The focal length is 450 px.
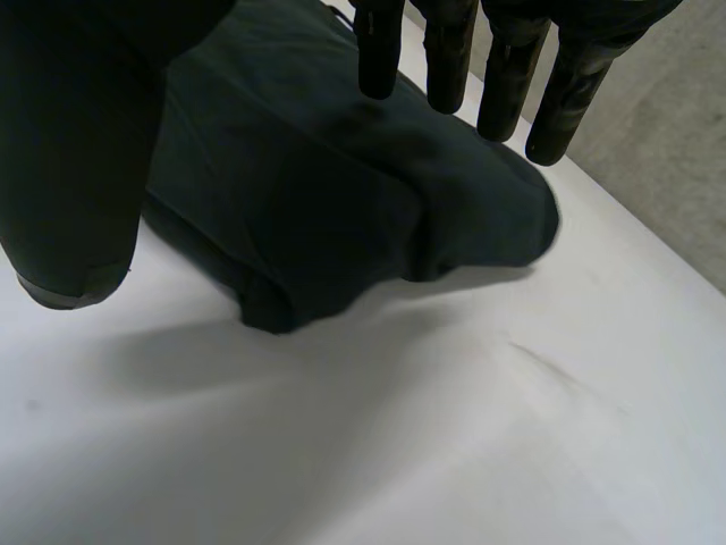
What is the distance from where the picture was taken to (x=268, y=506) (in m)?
0.12

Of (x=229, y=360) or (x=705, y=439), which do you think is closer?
(x=229, y=360)

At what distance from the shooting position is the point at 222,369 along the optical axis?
14.7 cm

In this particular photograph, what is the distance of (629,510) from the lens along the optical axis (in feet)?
0.63

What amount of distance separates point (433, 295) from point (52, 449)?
173mm

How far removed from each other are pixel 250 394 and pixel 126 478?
42 millimetres

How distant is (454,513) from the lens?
0.495 ft

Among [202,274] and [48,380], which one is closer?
[48,380]

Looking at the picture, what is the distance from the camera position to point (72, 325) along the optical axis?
0.436 ft

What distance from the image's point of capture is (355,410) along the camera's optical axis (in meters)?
0.16

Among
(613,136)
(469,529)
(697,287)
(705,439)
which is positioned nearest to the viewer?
(469,529)

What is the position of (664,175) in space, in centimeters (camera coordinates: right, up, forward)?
(42.5, 13.0, 61.6)

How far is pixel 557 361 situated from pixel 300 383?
0.16 metres

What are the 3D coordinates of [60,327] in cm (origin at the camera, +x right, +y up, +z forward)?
(-8.9, -1.7, 13.2)

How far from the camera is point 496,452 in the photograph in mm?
179

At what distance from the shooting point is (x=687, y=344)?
1.217ft

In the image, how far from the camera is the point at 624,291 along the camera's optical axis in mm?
381

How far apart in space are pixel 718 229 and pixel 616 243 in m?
0.22

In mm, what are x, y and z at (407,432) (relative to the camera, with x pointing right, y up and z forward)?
(18, -60, 165)

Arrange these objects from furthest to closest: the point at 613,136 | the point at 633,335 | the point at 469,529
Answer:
the point at 613,136, the point at 633,335, the point at 469,529

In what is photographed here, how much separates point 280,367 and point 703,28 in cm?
71.6

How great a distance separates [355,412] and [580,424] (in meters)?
0.13

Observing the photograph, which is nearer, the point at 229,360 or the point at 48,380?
the point at 48,380
